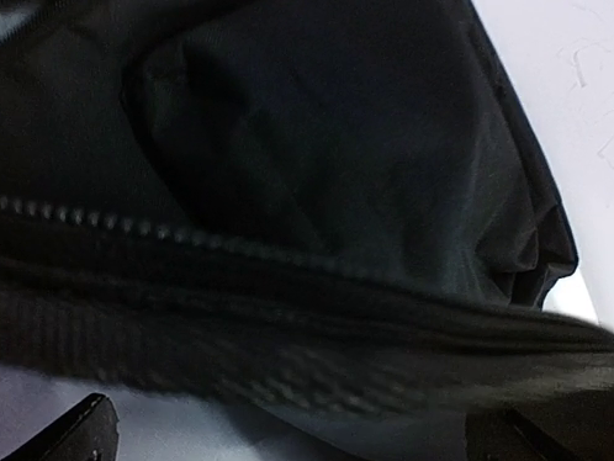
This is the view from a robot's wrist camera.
> Could you figure out which of point (x=31, y=381) and point (x=419, y=30) is farther away?
point (x=419, y=30)
> How far are point (x=536, y=284) and point (x=598, y=94) from each other? Round it.
31 cm
> Camera-to-point (x=358, y=11) range? Round it.
16 cm
> Distance of point (x=306, y=164) from the lens? Round it.
16 cm
> I want to know how far point (x=233, y=56) is from the camera. Round it.
14 cm
> From where this photo was taken, how far away is point (x=536, y=284)? Round it.
27 cm
